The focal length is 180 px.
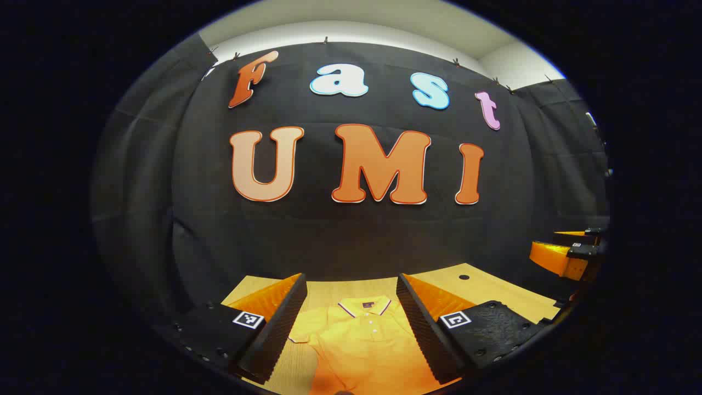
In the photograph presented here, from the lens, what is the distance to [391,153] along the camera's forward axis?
0.60m

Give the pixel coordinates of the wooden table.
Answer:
(488,288)

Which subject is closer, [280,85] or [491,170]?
[280,85]

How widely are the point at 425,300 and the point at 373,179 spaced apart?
53.3cm

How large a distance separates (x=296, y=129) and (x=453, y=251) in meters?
0.89

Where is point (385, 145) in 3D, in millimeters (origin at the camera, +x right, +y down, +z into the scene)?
(122, -227, 592)

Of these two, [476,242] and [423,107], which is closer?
[423,107]

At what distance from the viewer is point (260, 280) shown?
0.58m

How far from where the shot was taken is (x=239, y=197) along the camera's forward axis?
589mm

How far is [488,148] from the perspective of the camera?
0.63 m

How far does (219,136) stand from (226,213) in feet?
1.22

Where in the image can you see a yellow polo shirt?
(359, 339)

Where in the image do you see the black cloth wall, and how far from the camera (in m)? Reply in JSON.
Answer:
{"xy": [351, 230], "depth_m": 0.640}

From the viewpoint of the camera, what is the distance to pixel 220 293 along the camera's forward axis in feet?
1.73

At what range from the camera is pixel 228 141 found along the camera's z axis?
0.55m

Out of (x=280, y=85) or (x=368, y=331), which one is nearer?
(x=368, y=331)

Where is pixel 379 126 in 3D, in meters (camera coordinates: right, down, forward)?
(0.104, -0.314, 0.587)

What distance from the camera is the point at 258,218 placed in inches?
23.92

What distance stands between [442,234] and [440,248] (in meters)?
0.07

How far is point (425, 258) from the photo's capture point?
68.0cm
